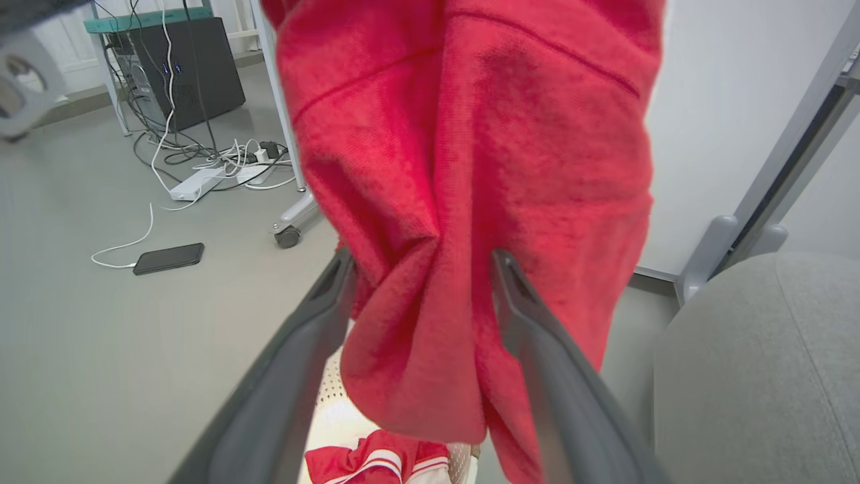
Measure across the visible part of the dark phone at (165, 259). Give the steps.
Physical size ≈ 17.0 cm
Edge pixels: (135, 265), (202, 252)
Size in the image = √((202 - 135)² + (265 - 252)²) = 68 px
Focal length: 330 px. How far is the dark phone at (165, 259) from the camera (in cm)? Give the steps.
Distance from the camera = focal length × physical size / size in the image = 330 × 17.0 / 68 = 82.5 cm
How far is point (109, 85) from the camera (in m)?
1.451
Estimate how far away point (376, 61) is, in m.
0.098
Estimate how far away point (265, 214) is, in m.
1.021
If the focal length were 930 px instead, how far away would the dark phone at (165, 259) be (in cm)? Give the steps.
Distance from the camera = focal length × physical size / size in the image = 930 × 17.0 / 68 = 232.5 cm
